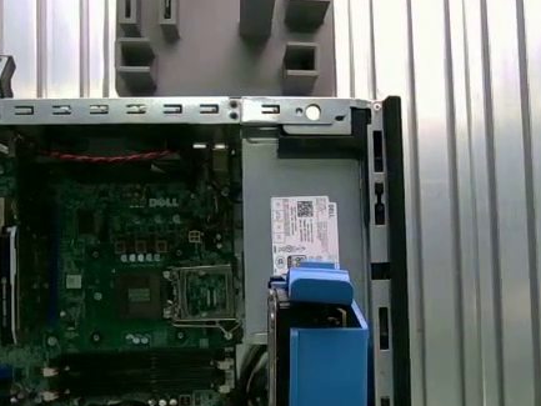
sensor-to-spot at pixel (x=465, y=170) distance: 0.492 m.
measured depth of the spot at pixel (x=178, y=79): 0.478 m.
estimated depth of the spot at pixel (x=143, y=94): 0.476 m.
the spot at pixel (x=129, y=8) depth value: 0.467 m.
distance from camera to the spot at pixel (x=10, y=334): 0.365 m.
camera range to the spot at pixel (x=359, y=236): 0.317 m.
